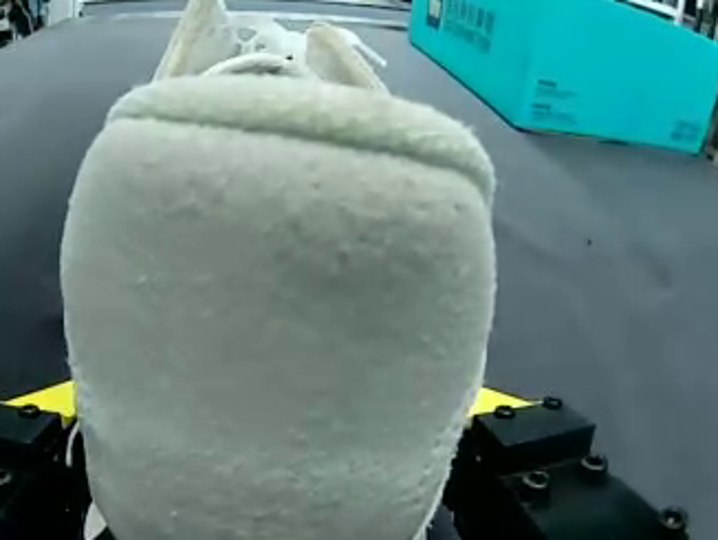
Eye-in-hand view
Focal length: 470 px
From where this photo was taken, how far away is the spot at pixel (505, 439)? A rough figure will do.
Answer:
8 cm.
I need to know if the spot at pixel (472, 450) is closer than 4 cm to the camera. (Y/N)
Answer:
N.
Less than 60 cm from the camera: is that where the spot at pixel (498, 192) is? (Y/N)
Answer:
Y.
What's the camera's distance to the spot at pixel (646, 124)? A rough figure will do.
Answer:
42 cm.
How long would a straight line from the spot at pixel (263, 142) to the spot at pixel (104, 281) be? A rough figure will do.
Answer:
3 cm.
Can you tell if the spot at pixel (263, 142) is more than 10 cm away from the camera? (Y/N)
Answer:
N.
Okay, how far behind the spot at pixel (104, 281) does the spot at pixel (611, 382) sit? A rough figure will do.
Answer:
12 cm.
